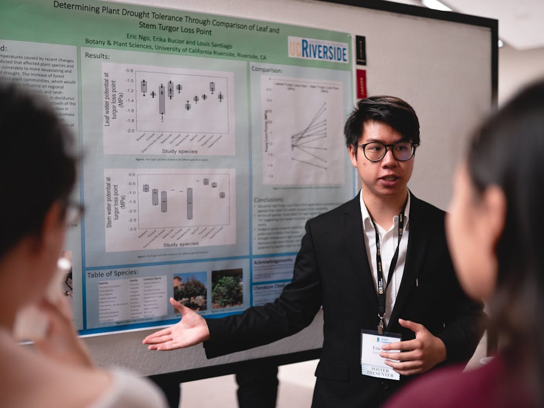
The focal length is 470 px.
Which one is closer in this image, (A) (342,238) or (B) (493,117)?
(B) (493,117)

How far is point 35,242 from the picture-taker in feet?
1.86

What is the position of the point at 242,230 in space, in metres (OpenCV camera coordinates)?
(-0.12, 0.11, 1.97)

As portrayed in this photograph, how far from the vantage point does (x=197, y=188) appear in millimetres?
1881

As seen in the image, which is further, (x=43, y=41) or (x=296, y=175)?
(x=296, y=175)

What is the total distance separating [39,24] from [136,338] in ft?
3.92

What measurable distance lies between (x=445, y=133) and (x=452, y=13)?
63 centimetres

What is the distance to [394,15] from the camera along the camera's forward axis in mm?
2315

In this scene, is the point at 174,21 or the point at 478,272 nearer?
the point at 478,272

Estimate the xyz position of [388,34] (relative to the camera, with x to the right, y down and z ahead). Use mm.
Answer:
(577, -841, 2308)

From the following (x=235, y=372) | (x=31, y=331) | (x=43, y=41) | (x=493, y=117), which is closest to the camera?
(x=493, y=117)

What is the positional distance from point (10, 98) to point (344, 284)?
136 cm

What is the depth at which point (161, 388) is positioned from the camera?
1890mm

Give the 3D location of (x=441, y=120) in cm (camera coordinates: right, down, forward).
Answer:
(89, -44, 246)

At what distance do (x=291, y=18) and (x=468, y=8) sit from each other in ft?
13.4

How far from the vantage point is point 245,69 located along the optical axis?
6.45 ft

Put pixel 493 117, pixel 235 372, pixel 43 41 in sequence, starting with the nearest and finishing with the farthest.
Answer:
pixel 493 117 → pixel 43 41 → pixel 235 372

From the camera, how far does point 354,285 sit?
66.6 inches

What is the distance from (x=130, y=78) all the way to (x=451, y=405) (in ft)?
5.18

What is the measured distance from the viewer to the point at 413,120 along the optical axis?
1760 millimetres

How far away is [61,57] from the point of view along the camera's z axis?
1659 millimetres

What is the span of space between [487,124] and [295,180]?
1511 millimetres

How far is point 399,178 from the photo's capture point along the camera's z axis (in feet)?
5.55
